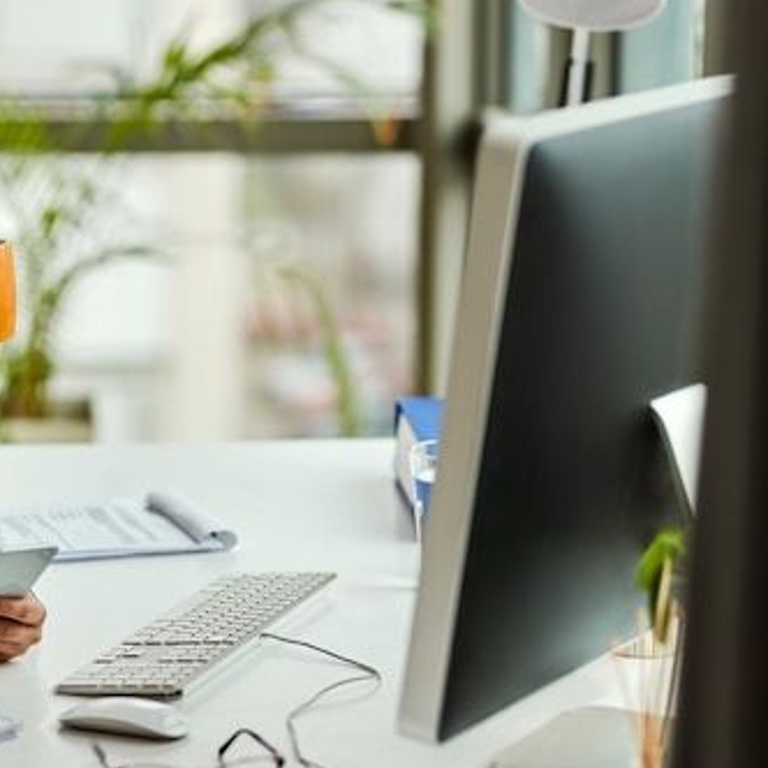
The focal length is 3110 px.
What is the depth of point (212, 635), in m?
3.023
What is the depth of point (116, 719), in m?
2.796
